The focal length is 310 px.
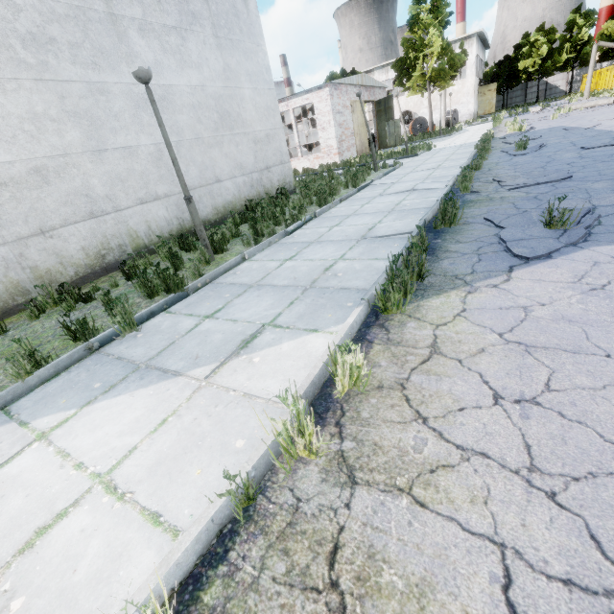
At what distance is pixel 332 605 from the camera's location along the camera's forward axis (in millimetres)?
1292

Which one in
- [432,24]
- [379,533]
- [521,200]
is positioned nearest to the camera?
[379,533]

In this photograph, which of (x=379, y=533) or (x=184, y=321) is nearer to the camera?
(x=379, y=533)

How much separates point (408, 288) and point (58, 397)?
12.5 ft

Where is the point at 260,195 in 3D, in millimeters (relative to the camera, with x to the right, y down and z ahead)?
(-1801, -4326, 11883)

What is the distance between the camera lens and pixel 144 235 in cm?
812

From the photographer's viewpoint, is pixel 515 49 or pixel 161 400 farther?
pixel 515 49

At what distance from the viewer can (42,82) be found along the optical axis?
6156 mm

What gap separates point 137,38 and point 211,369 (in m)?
9.26

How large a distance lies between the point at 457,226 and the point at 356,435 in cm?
447

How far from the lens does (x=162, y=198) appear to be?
848 centimetres

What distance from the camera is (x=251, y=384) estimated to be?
8.79 ft

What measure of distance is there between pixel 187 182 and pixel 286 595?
387 inches

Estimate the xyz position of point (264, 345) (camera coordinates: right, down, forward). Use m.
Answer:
(-0.44, 0.40, 3.18)

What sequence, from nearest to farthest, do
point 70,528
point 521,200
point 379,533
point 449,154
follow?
point 379,533
point 70,528
point 521,200
point 449,154

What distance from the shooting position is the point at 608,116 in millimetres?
14719

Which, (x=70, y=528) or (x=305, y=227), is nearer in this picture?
(x=70, y=528)

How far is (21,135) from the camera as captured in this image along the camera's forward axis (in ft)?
19.5

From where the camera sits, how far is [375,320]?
3.16 meters

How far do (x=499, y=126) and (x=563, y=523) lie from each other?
31080 millimetres

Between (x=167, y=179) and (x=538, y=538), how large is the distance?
9.86 meters

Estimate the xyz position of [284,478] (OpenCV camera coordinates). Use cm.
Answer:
(-14, 103, 184)

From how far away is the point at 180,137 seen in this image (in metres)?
8.83
